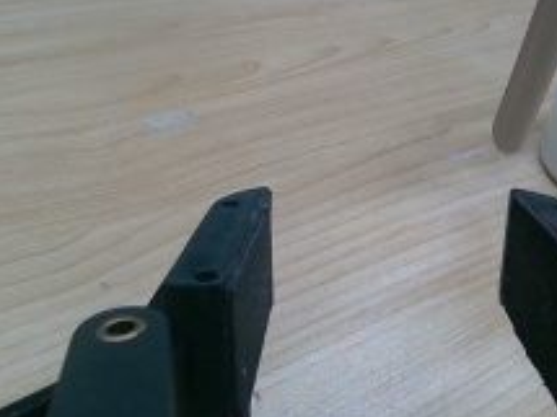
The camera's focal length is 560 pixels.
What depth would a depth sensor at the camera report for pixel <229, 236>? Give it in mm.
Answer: 85 mm.
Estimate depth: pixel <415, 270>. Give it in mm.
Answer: 179 mm.
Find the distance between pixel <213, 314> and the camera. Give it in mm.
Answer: 73 mm.
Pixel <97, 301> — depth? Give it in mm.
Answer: 167 mm.
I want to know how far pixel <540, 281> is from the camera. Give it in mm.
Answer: 85 mm.
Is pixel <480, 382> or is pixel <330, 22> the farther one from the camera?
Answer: Pixel <330, 22>.
